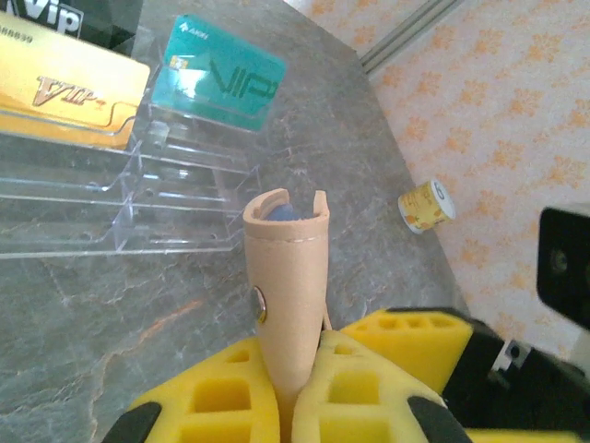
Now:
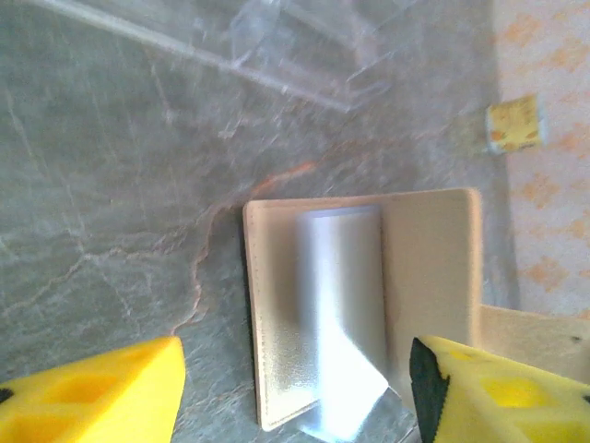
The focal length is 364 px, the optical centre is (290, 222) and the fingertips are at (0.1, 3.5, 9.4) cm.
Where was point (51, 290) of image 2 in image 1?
out of view
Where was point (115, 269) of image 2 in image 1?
[21, 422]
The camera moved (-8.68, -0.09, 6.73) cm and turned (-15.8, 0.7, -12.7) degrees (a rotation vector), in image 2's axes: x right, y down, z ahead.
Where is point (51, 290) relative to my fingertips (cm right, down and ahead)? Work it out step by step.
Same point in image 1: out of view, so can't triangulate
Depth by eye: about 10.8 cm
Right of the camera = (x - centre x) * depth / focal length = (51 - 290) * 10.8 / 364 = -7.1 cm
Down from the camera = (y - centre y) * depth / focal length = (290 - 222) * 10.8 / 364 = 2.0 cm
Offset = (right, down, depth) - fingertips = (-7.1, 2.0, 10.8) - (0.1, 3.5, 9.4) = (-7.2, -1.5, 1.4) cm
If I closed now, would that point be between the fingertips? no
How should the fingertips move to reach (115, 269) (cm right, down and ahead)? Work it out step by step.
Same point in image 1: (21, 422)
Lens distortion: small
With the camera's turn undone = (21, 422) rotated by (15.8, -0.7, 12.7) degrees = (12, 251)
Parallax in x = 12 - 115 = -103 px
Pixels from centre = 12 - 290 = -278 px
Depth = (focal length * move right - pixels from centre * move ahead) / parallax = (364 * (-8.68) - (-278) * 6.73) / (-103) = (-3159.52 - (-1870.94)) / (-103) = -1288.58 / (-103) = 12.5 cm
Right of the camera = (x - centre x) * depth / focal length = (115 - 290) * 12.5 / 364 = -6.0 cm
Down from the camera = (y - centre y) * depth / focal length = (269 - 222) * 12.5 / 364 = 1.6 cm
Offset = (right, down, depth) - fingertips = (-6.0, 1.6, 12.5) - (0.1, 3.5, 9.4) = (-6.1, -1.9, 3.1) cm
If I closed now, would that point be between the fingertips? no
